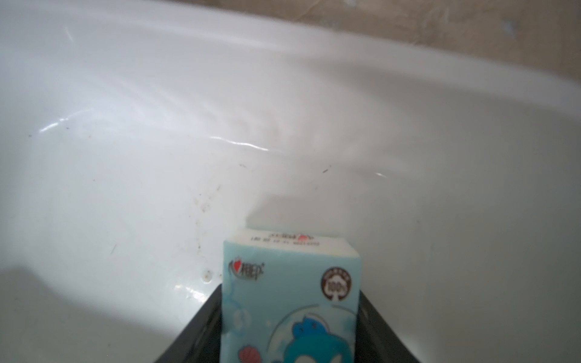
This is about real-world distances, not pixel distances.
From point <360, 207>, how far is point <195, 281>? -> 0.093 m.
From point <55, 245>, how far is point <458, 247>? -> 0.213 m.
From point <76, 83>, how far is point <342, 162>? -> 0.140 m.
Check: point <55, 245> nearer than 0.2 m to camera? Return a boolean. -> True
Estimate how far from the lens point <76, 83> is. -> 0.103 m.
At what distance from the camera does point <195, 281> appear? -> 0.107 m.
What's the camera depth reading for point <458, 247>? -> 0.102 m.
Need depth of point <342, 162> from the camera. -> 0.100 m.
